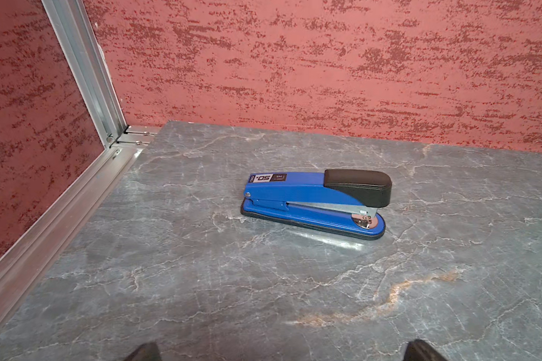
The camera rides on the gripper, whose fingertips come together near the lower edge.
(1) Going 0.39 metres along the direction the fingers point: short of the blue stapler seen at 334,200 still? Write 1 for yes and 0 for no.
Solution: 0
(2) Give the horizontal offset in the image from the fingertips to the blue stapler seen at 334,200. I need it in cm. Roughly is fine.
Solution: Roughly 5 centimetres right.
